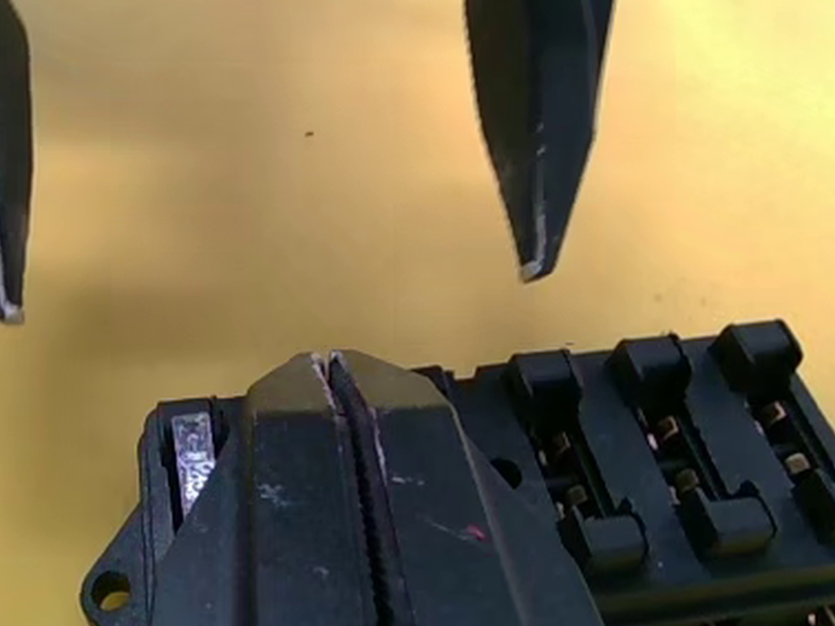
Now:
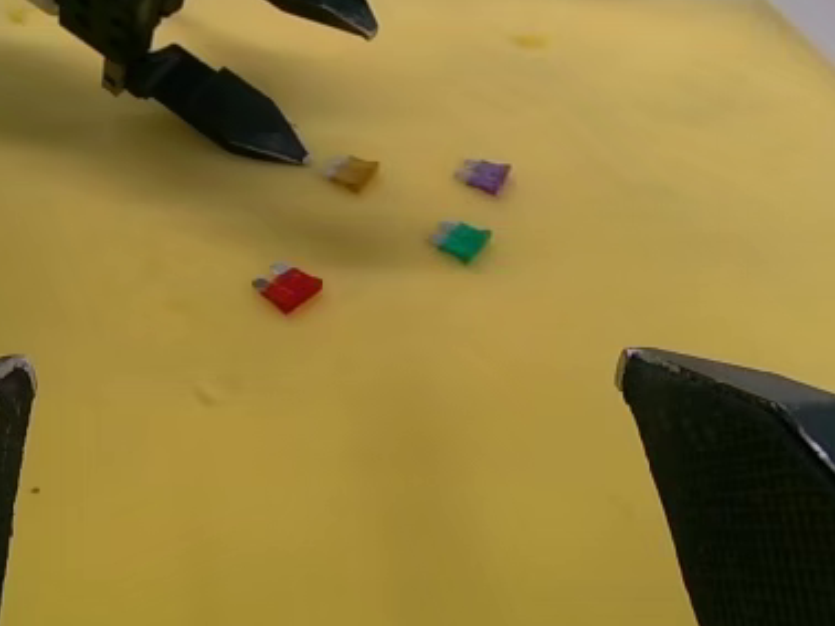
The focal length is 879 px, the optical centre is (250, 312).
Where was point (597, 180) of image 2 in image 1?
out of view
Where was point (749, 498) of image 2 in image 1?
on the gripper
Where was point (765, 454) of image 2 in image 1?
on the gripper
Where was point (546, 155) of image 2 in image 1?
out of view
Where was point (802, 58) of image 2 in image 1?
out of view
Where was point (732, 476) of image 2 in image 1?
on the gripper
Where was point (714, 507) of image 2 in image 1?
on the gripper
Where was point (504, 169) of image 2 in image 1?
out of view
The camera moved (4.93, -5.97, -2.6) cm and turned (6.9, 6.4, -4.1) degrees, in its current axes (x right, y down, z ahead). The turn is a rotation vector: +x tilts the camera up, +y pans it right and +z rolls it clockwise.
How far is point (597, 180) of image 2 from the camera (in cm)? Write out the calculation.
Match in image 1: out of view, so can't triangulate
Estimated depth ≈ 34.8 cm
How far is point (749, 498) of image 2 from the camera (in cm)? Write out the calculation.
Match in image 1: it moves with the camera, so can't triangulate
Estimated depth ≈ 7.9 cm
